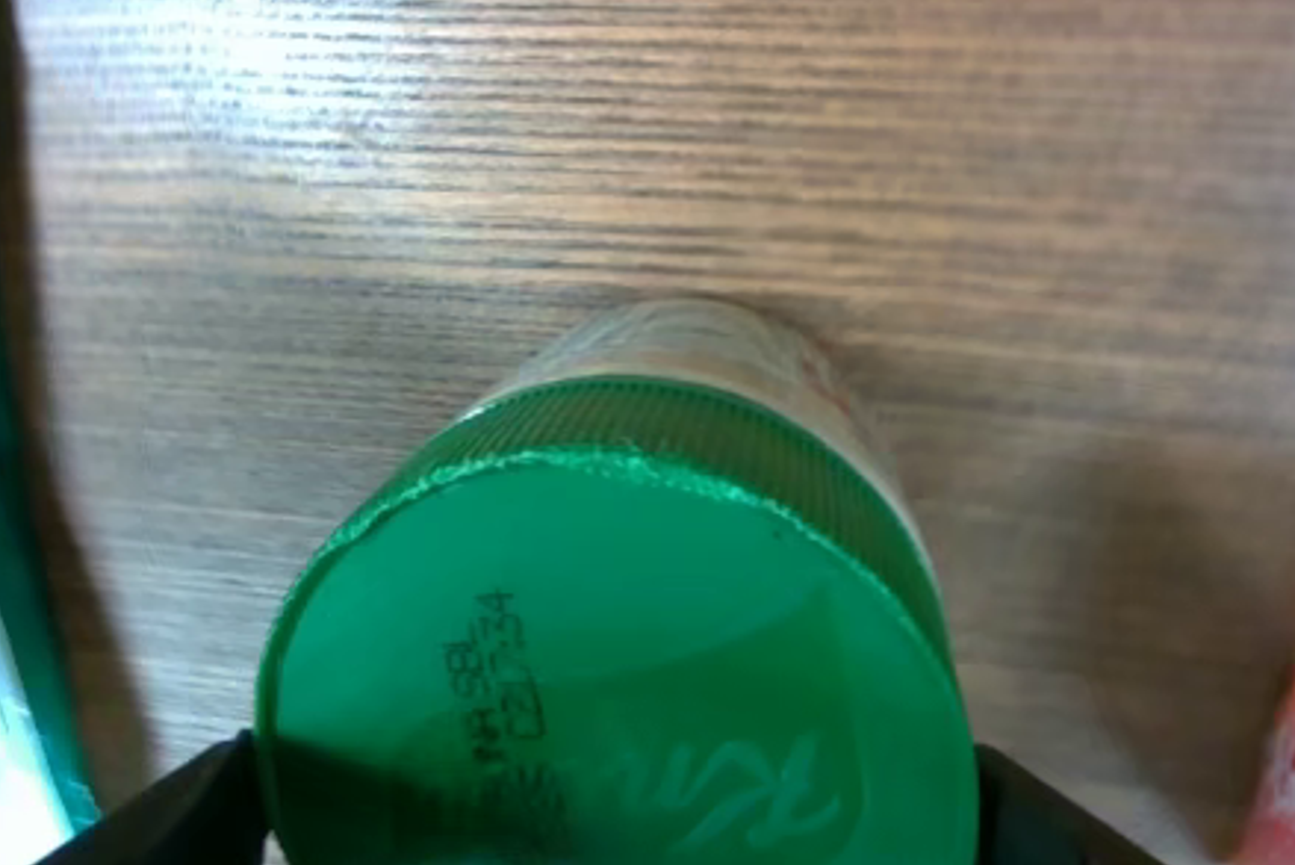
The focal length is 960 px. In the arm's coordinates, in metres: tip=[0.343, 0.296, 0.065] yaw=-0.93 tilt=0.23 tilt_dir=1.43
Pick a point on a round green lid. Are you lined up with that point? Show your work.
Round green lid: at (618, 751)
Spot straight below the gripper: (602, 789)
Gap right in the picture ≈ 0.003 m
Gap up in the picture ≈ 0.013 m
Picture right, in the arm's axes = (cos(yaw), sin(yaw)) = (cos(-0.93), sin(-0.93)) = (0.598, -0.802)
Picture up, in the arm's axes = (-sin(yaw), cos(yaw)) = (0.802, 0.598)
Move = gap right × picture right + gap up × picture up = 0.003 × (0.598, -0.802) + 0.013 × (0.802, 0.598) = (0.012, 0.005) m
Target = tip + move = (0.343, 0.296) + (0.012, 0.005) = (0.355, 0.301) m
Length of the move = √(0.012² + 0.005²) = 0.013 m
Lined up (within 0.02 m)? 0.013 < 0.02, so yes
